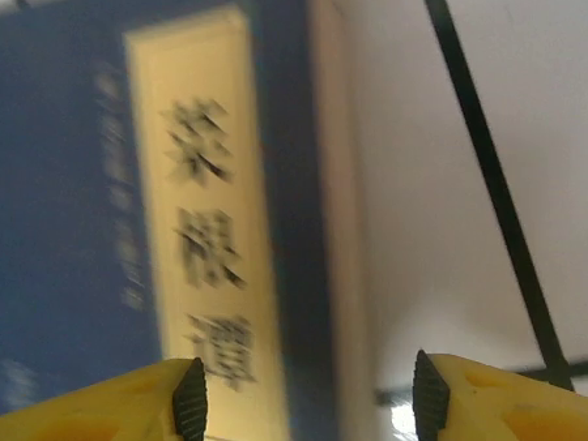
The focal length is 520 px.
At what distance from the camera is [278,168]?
0.099 metres

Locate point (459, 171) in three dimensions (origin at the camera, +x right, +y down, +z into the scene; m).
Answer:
(0.032, -0.010, 0.101)

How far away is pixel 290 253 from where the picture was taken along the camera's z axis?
4.01 inches

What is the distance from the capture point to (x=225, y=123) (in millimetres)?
102

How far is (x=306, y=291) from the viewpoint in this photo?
103 millimetres

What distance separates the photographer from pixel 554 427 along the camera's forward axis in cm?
7.1

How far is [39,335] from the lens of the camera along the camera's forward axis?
0.461ft

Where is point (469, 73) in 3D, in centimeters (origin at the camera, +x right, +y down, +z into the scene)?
(3.4, -2.8, 9.7)

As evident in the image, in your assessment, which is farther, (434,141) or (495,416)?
(434,141)

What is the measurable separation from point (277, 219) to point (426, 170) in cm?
3.1

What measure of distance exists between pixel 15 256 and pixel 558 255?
132 mm

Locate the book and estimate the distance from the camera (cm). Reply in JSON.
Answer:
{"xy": [115, 227], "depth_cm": 12.1}

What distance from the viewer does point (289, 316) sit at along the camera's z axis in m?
0.105

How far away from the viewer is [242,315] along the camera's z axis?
0.358 feet

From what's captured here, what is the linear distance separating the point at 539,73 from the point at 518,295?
0.042m

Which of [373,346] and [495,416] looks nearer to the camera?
[495,416]

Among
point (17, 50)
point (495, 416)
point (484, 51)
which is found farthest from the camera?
point (17, 50)

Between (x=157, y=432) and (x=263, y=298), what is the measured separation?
1.60 inches
